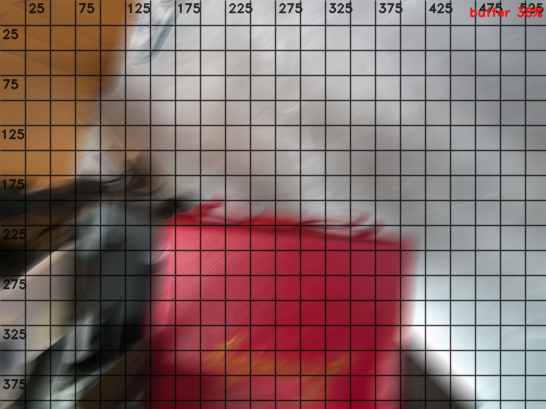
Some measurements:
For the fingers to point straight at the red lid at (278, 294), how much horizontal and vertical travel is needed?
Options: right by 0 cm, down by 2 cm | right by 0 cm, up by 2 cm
right by 0 cm, up by 2 cm

